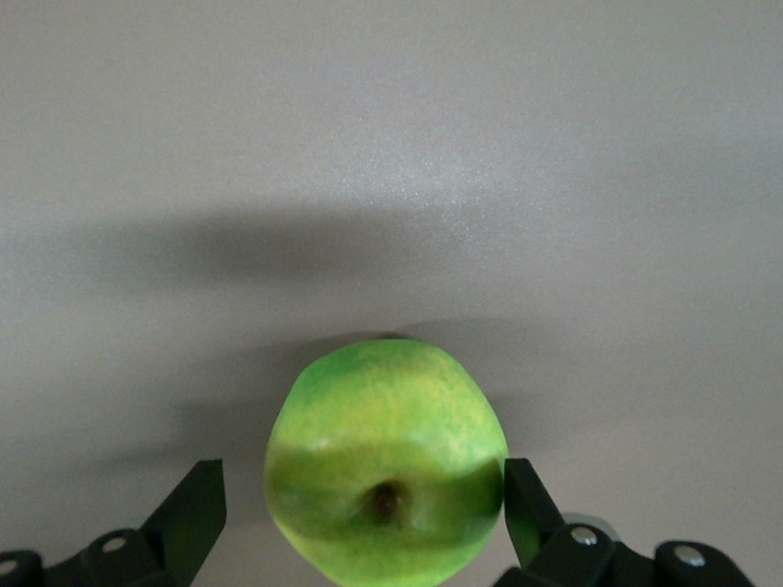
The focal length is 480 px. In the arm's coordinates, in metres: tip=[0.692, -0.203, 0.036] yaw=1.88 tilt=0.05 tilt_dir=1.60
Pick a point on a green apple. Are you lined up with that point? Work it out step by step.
Green apple: at (387, 451)
Where the gripper would land: (363, 467)
Gap right in the image ≈ 0.007 m
Gap up in the image ≈ 0.018 m
Image right, in the arm's axes = (cos(yaw), sin(yaw)) = (cos(1.88), sin(1.88)) = (-0.304, 0.953)
Image up, in the arm's axes = (-sin(yaw), cos(yaw)) = (-0.953, -0.304)
Move = gap right × image right + gap up × image up = 0.007 × (-0.304, 0.953) + 0.018 × (-0.953, -0.304) = (-0.019, 0.001) m
New position = tip + move = (0.692, -0.203) + (-0.019, 0.001) = (0.673, -0.202) m
Distance to move = √((-0.019)² + 0.001²) = 0.019 m
Lined up (within 0.02 m)? 0.019 < 0.02, so yes
